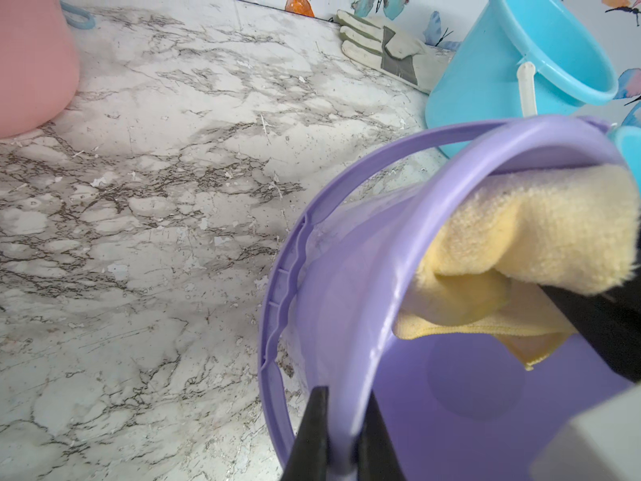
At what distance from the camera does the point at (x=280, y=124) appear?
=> 36.8 cm
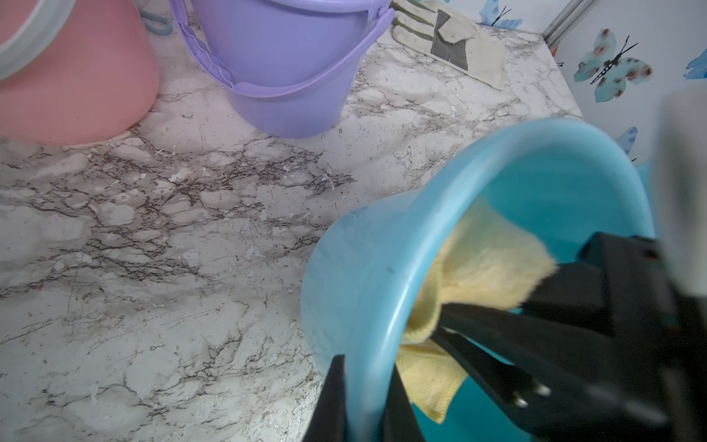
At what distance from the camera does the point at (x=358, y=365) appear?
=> 6.3 cm
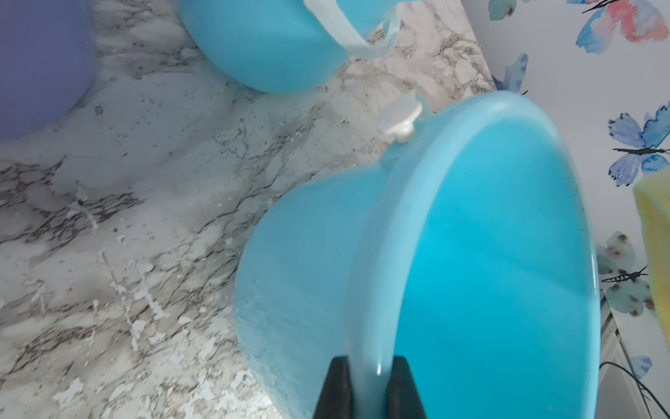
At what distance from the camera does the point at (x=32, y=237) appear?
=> 22.5 cm
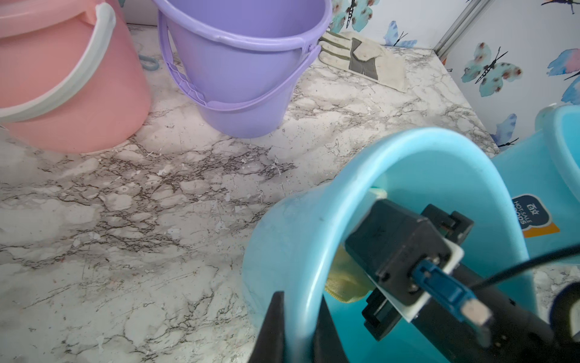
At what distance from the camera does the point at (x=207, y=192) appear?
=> 29.9 cm
